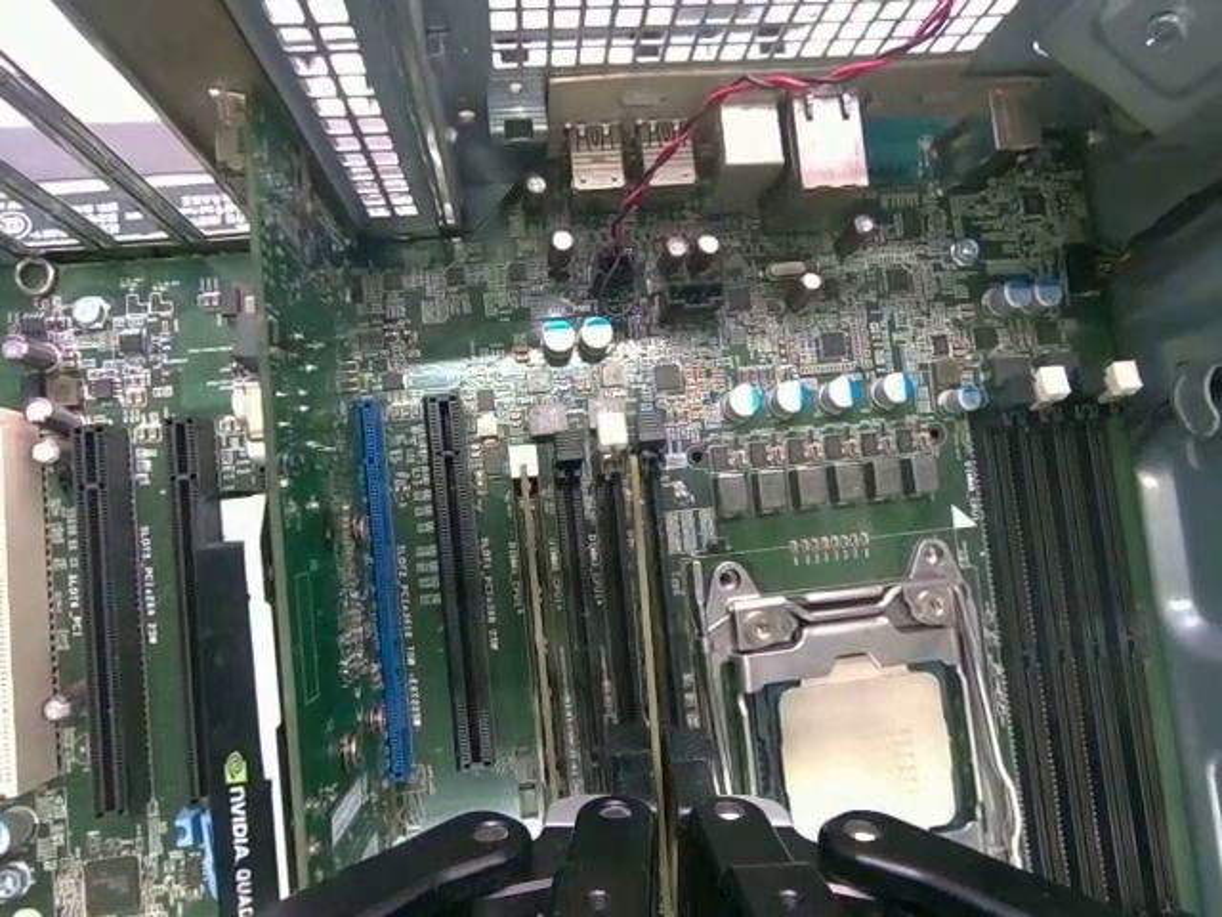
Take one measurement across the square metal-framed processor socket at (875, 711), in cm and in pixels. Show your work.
Real size ~ 7.3 cm
Edges: (717, 729), (992, 699)
Apparent size = sqrt((992 - 717)**2 + (729 - 699)**2) = 277 px
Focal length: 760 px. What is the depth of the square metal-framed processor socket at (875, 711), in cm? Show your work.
Distance = focal length * real size / apparent size = 760 * 7.3 / 277 = 20.0 cm
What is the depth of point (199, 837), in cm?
16.6
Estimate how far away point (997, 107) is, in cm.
18.7
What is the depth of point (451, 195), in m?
0.180
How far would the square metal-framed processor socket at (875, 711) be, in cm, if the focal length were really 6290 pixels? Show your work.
Distance = focal length * real size / apparent size = 6290 * 7.3 / 277 = 165.8 cm
